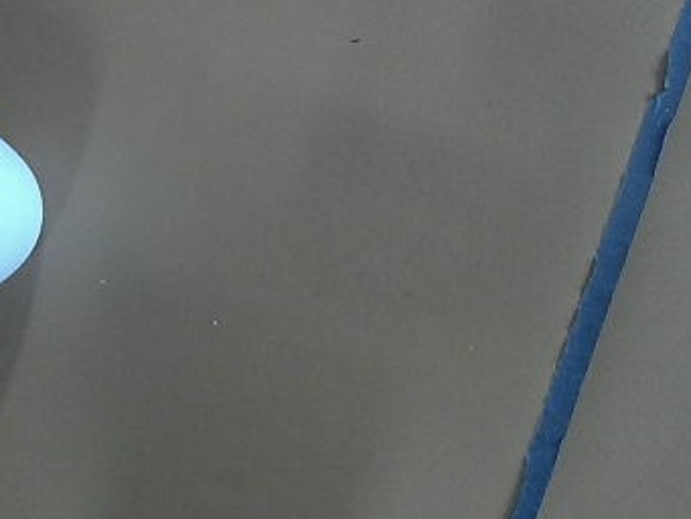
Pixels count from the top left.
Is the point at [155, 3] nearer than 80 centimetres to the camera or not? True or false? Answer: true
Along the viewing direction, how far away is the point at [681, 505], in centimetres? Answer: 31.9 centimetres
Could you work out the distance between the point at [209, 240] and the point at [617, 197], in centimetres? Answer: 14.2 centimetres
Distance between the point at [681, 505] and the point at [373, 37] please
I need it in centimetres. Answer: 19.1 centimetres
How far is the point at [617, 197] from where the picture was taken, in centimetres? Answer: 31.8 centimetres
So how far away from us is the point at [339, 422] in this picture, in centimetres? Answer: 32.9 centimetres
Tell me if the point at [373, 37] is nearer to the camera than 50 centimetres. True or false? Answer: true
distance camera the point at [209, 240]
I need it in centimetres. Answer: 33.2 centimetres
